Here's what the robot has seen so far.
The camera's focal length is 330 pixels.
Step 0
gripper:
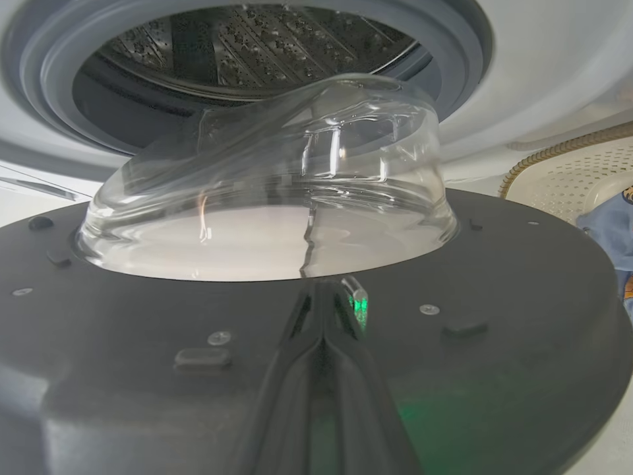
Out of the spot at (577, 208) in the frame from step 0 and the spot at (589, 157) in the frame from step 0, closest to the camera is the spot at (589, 157) in the frame from step 0.
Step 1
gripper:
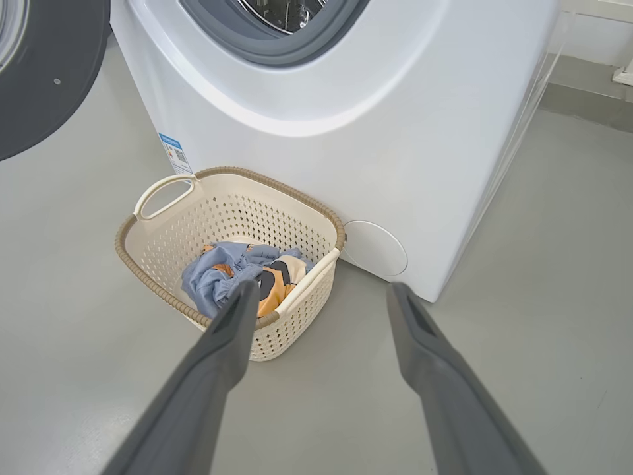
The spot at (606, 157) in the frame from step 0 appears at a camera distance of 32.8 cm.
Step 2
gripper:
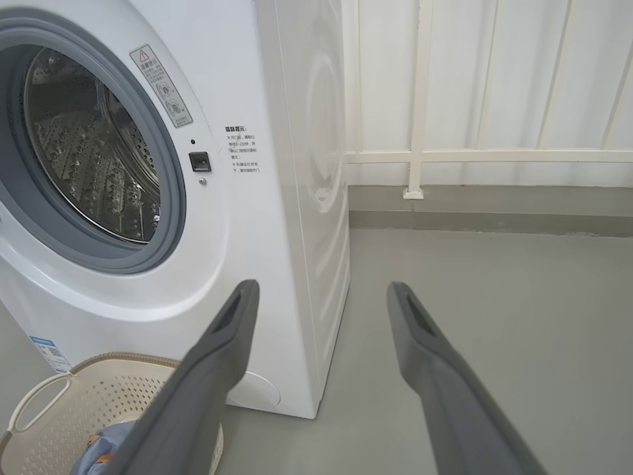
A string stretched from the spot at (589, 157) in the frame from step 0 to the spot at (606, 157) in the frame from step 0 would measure 1.5 cm.
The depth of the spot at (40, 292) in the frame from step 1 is 51.8 cm.
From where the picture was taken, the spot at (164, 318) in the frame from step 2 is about 46.8 cm away.
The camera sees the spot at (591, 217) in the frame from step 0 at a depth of 42.3 cm.
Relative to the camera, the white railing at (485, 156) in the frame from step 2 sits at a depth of 100.8 cm.
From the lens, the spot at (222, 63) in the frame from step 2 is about 27.5 cm away.
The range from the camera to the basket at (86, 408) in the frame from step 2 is 51.8 cm.
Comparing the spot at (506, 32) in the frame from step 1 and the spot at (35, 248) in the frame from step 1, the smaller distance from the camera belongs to the spot at (506, 32) in the frame from step 1.
